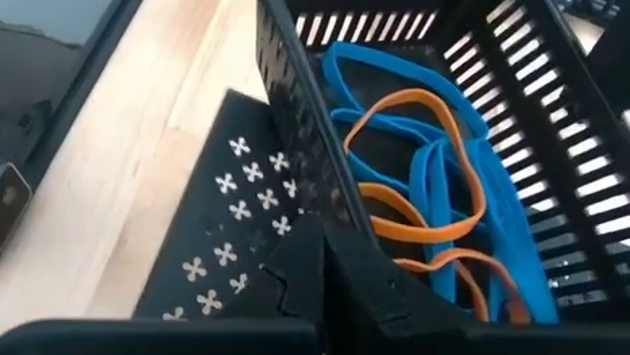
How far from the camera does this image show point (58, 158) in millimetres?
268

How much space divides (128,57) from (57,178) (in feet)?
0.352

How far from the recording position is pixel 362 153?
180 millimetres

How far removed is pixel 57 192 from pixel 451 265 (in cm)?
23.1

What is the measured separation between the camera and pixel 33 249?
0.797ft

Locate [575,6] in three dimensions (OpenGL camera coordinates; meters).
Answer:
(0.309, 0.205, -0.531)

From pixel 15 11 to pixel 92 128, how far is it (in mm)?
1121

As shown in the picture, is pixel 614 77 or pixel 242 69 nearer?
pixel 614 77

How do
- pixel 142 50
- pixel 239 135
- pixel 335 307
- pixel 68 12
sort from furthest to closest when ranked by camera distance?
pixel 68 12
pixel 142 50
pixel 239 135
pixel 335 307

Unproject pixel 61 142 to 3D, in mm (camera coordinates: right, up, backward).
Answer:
(-166, 23, -273)

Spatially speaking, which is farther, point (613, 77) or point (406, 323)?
point (613, 77)

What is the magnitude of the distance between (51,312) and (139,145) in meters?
0.115

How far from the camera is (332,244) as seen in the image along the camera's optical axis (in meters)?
0.087

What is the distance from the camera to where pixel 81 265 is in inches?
9.78

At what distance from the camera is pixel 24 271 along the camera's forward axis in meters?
0.237

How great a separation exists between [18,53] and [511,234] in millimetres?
595

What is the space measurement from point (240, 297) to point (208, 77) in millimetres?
291

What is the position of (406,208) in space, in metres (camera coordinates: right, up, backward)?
(0.034, -0.011, -0.165)

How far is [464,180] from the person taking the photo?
0.183 metres

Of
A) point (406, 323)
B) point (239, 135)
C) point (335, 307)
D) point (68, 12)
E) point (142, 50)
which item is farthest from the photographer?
point (68, 12)

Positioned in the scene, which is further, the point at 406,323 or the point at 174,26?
the point at 174,26

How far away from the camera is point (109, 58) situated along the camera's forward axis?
1.018ft

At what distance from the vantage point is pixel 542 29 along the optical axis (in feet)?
0.615
